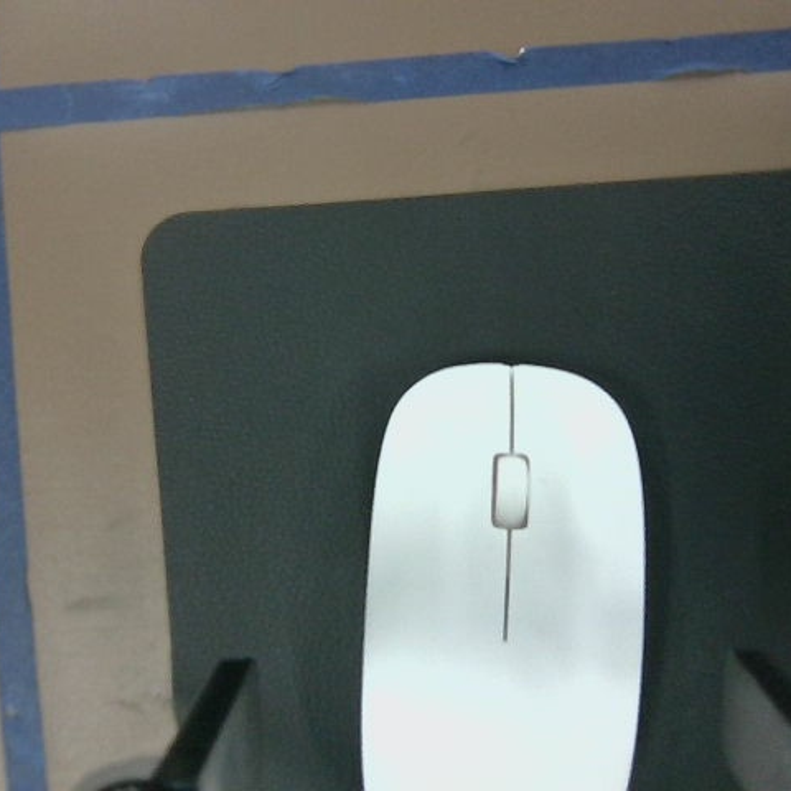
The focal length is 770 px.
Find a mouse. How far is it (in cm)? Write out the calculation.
Location: (501, 666)
Endpoints: (369, 575), (644, 581)
Size in pixels = sqrt((644 - 369)^2 + (581 - 575)^2) = 275 px
Real size ≈ 5.8 cm
Depth = focal length * real size / size in pixels = 770 * 5.8 / 275 = 16.2 cm
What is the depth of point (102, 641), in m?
0.180
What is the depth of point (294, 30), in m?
0.178
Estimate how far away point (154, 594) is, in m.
0.180
